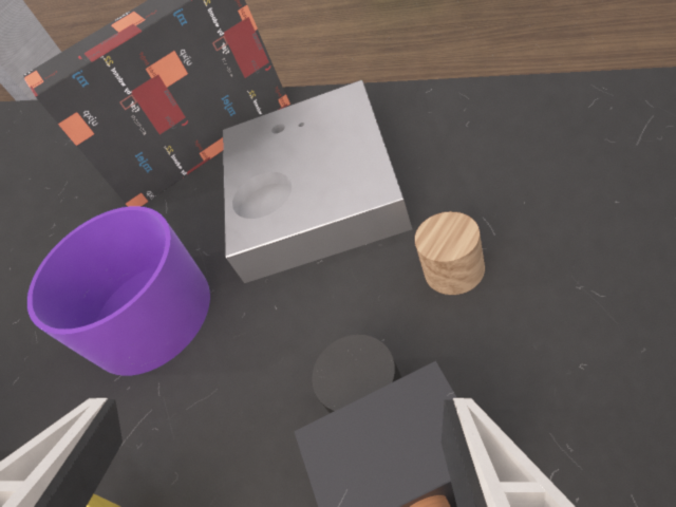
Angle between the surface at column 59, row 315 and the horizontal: 87°
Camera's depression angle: 48°
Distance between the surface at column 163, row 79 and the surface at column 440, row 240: 0.301 m
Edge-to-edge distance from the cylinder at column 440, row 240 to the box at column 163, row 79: 0.268 m
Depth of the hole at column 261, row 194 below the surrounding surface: 0.014 m
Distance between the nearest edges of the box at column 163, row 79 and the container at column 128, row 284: 0.084 m
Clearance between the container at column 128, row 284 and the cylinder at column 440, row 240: 0.171 m
